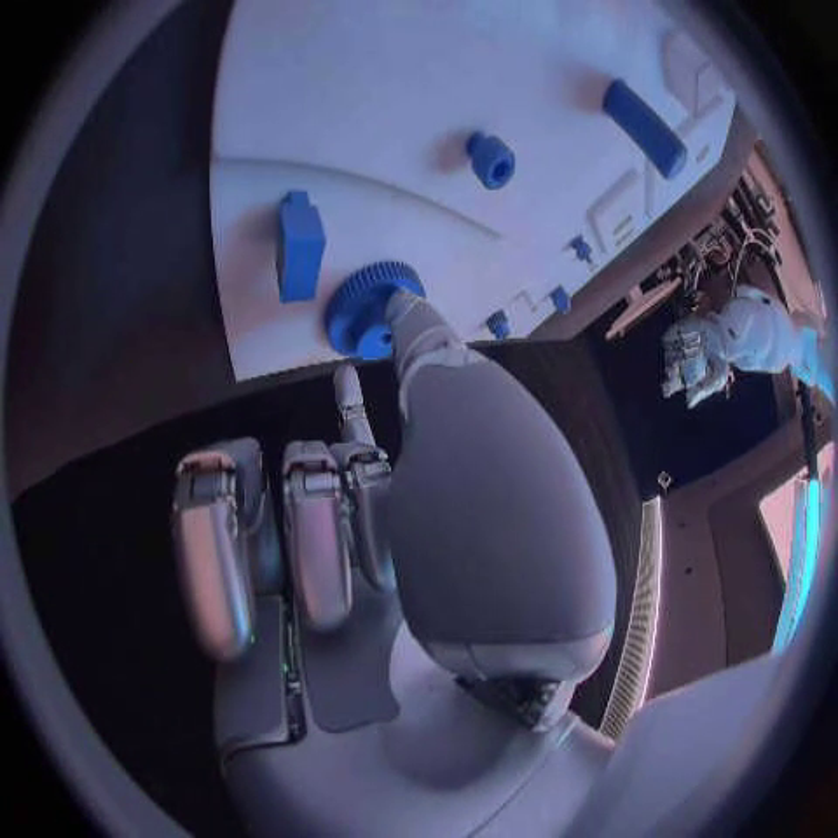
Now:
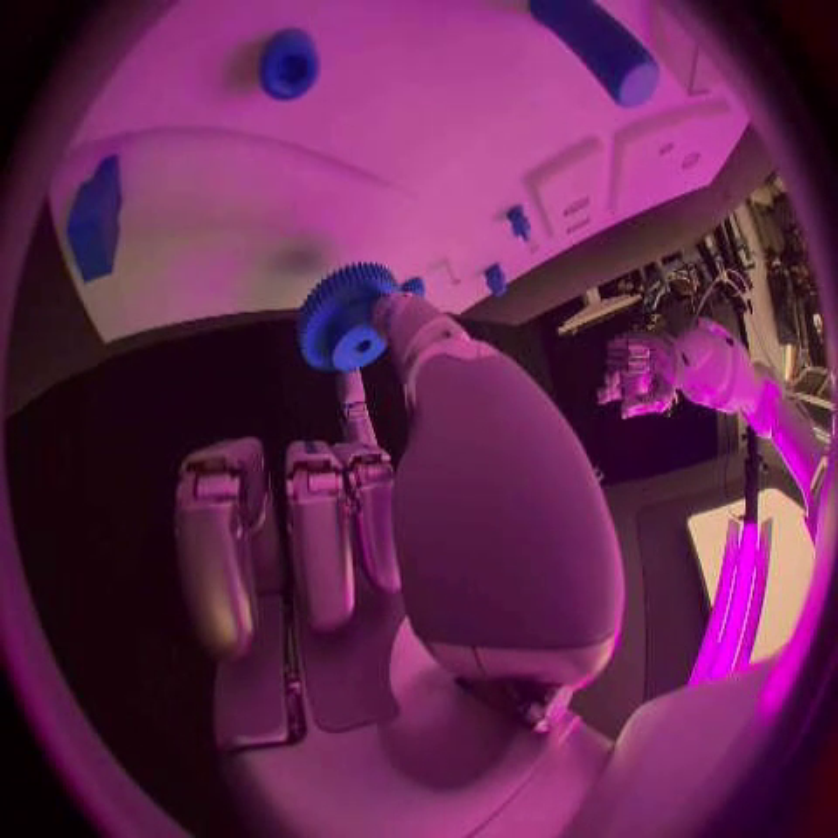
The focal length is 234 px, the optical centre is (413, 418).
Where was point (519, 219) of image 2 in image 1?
[582, 246]
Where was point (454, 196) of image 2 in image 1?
[539, 239]
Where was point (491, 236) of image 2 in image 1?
[560, 264]
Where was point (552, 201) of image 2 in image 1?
[605, 226]
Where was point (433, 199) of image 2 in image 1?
[525, 244]
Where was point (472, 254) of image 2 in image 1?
[545, 281]
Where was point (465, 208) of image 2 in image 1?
[544, 247]
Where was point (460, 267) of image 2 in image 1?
[536, 295]
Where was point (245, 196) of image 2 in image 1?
[402, 249]
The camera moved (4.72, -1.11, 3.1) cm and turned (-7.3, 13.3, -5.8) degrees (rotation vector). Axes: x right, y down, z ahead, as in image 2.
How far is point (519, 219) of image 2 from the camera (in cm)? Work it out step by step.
In image 1: (582, 246)
Lens distortion: too large to triangulate
Depth ≈ 13.8 cm
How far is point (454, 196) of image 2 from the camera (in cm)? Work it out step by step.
In image 1: (539, 239)
Lens distortion: too large to triangulate
Depth ≈ 11.4 cm
